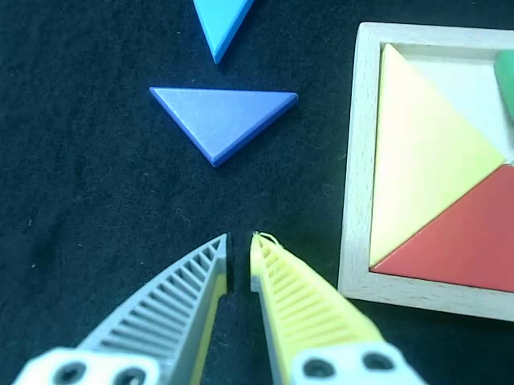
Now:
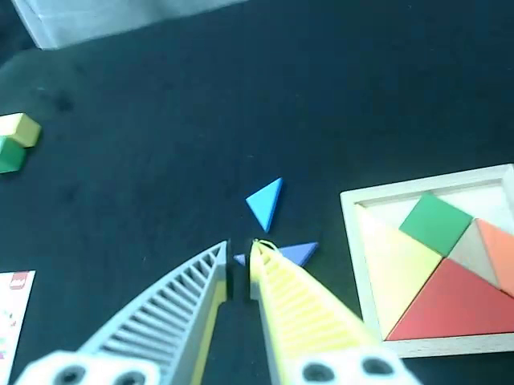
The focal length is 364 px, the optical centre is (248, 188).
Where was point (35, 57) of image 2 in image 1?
out of view
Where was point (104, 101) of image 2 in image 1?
out of view
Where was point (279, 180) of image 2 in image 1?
out of view
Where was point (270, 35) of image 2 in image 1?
out of view
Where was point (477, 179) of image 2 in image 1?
out of view
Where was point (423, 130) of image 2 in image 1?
out of view
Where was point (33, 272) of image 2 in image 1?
out of view
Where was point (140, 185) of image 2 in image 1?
out of view
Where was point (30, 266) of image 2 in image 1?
out of view
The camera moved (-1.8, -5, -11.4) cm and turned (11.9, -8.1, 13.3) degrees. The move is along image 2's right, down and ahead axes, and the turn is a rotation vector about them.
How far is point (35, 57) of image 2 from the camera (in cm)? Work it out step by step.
Same point in image 1: out of view, so can't triangulate
Depth by eye ≈ 49.8 cm
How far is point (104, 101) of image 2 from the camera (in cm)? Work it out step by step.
Same point in image 1: out of view, so can't triangulate
Depth by eye ≈ 41.8 cm
